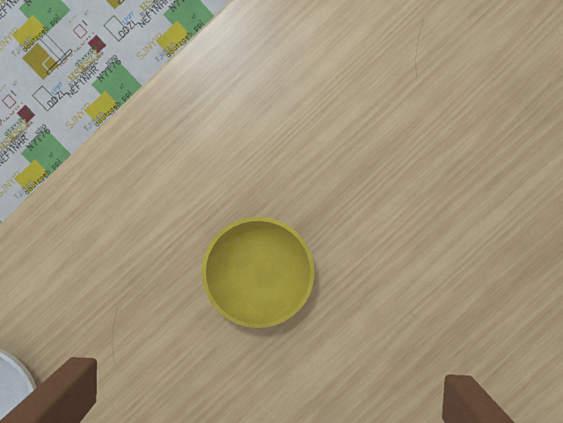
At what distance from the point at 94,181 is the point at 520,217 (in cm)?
32.2

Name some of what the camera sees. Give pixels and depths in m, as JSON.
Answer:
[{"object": "bowl", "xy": [258, 271], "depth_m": 0.375}]

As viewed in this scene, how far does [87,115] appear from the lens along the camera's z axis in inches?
44.49

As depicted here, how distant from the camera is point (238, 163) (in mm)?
371

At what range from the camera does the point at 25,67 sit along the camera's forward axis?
1.116 m

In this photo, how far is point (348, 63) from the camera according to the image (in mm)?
366

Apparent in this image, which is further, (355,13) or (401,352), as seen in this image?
(401,352)

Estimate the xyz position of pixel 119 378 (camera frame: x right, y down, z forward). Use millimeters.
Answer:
(-125, 129, 385)

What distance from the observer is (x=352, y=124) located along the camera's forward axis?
0.371 m

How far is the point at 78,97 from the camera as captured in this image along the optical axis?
1126 millimetres

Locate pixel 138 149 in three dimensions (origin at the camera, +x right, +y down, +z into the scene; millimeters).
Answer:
(-106, -46, 368)

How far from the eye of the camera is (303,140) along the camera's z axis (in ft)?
1.217

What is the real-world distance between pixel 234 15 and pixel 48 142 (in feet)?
3.012

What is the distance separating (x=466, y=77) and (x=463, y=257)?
0.135 meters

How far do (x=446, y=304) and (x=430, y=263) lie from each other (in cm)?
3.4

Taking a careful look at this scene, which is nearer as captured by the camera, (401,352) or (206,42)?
(206,42)

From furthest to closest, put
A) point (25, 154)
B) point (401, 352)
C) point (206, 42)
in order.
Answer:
1. point (25, 154)
2. point (401, 352)
3. point (206, 42)

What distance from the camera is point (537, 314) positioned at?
1.274 feet
